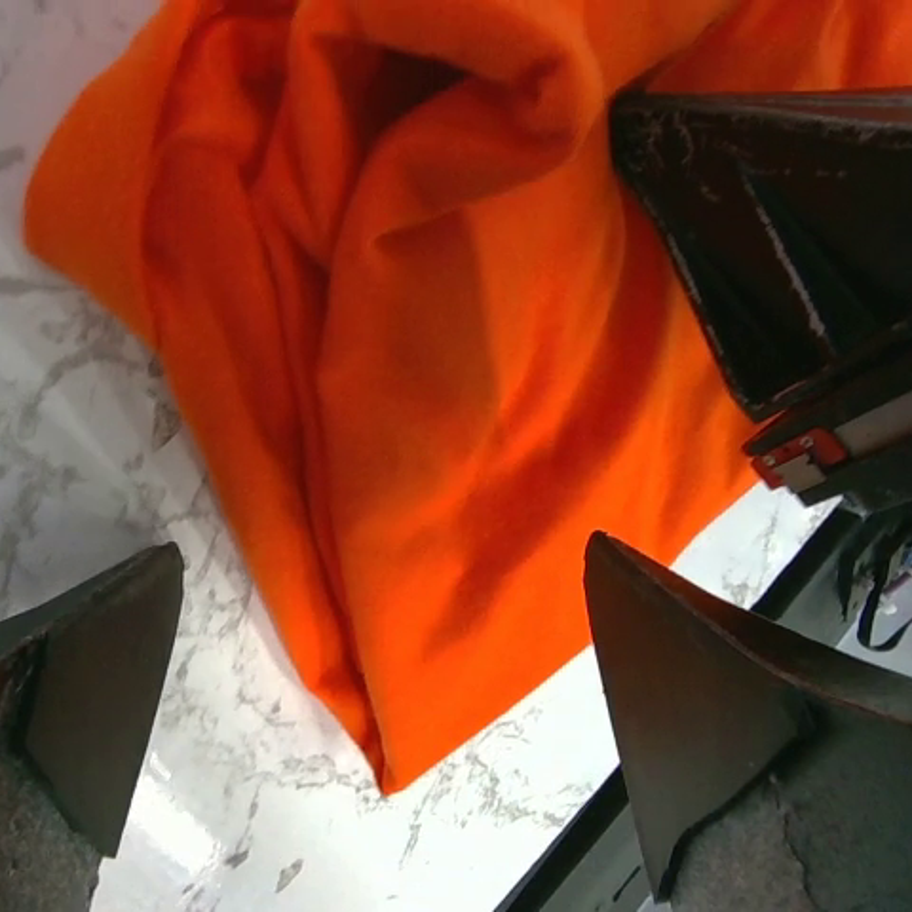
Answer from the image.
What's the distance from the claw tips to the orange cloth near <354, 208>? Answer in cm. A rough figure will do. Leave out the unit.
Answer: 7
